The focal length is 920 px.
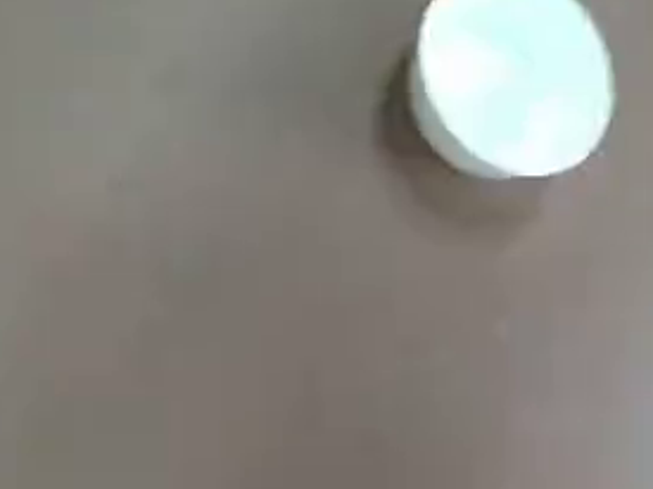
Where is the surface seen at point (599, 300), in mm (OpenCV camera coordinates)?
(168, 34, 553)

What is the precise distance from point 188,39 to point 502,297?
22.1 centimetres

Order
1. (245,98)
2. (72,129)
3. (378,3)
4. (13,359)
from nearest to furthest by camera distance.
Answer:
(13,359), (72,129), (245,98), (378,3)

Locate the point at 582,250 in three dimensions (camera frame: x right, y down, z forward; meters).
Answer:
(0.158, 0.003, 0.558)

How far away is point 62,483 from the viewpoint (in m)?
0.43

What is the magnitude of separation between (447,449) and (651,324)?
16.5cm

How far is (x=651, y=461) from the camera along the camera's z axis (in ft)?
1.77

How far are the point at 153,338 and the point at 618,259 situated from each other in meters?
0.29

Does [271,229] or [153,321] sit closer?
[153,321]

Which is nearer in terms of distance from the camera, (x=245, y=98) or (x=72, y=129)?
(x=72, y=129)

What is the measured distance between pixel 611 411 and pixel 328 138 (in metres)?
0.23

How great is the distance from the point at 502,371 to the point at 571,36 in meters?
0.20

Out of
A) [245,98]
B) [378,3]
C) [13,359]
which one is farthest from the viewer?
[378,3]

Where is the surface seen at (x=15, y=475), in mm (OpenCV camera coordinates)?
(-142, 107, 430)

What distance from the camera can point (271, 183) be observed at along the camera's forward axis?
0.50m

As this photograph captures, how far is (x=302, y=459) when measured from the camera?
473 millimetres

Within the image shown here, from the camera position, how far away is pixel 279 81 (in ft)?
1.70

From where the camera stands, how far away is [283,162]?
508 mm

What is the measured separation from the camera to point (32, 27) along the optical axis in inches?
19.04

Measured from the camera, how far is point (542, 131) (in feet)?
1.79

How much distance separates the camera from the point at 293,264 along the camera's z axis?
0.50 metres

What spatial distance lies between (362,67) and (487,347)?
173mm

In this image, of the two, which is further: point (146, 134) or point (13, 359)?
point (146, 134)
